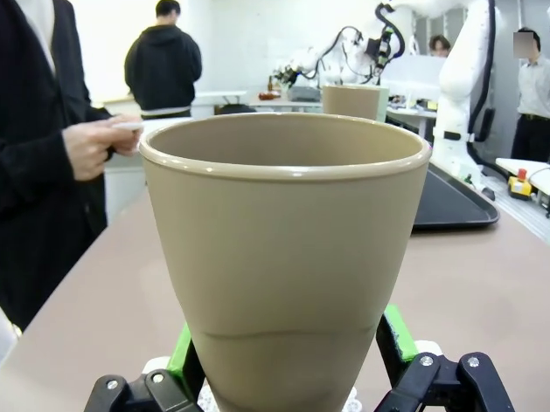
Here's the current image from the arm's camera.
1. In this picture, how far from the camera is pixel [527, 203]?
0.820 meters
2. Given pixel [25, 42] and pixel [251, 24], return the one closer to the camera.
Pixel [25, 42]
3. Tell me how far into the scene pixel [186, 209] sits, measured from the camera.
0.066 meters
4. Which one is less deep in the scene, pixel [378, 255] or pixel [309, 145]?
Pixel [378, 255]
